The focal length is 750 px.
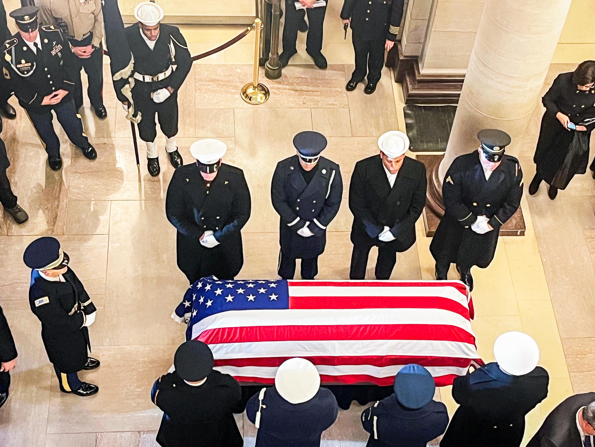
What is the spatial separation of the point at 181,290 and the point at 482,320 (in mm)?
2088

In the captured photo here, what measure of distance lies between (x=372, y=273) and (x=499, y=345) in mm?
1703

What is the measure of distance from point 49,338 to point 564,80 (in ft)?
12.2

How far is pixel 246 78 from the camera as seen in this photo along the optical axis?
6623 mm

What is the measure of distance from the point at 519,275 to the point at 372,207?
1.49 meters

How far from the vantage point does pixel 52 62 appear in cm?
511

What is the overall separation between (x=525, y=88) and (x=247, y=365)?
2.47 metres

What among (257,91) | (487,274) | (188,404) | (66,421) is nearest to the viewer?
(188,404)

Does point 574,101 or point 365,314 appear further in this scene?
point 574,101

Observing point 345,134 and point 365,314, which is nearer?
point 365,314

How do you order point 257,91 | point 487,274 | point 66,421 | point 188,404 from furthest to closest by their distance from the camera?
point 257,91 > point 487,274 > point 66,421 > point 188,404

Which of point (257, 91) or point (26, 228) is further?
point (257, 91)

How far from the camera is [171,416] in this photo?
3.64 m

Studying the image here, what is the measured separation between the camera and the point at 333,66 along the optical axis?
6.79m

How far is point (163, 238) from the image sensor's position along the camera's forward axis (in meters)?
5.46

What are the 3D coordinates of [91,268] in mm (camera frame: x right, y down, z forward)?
(-1442, 317, 5265)

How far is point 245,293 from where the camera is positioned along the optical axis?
4185 mm

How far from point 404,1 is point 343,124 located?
1.16 meters

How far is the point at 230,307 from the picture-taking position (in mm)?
4115

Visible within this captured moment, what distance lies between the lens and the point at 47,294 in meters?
3.89

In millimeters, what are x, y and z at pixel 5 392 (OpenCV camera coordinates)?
(-1763, 1018, 4532)

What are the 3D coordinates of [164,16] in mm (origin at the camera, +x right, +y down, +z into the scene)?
(-1246, -1937, 7042)

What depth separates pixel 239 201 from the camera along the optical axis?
4400 mm
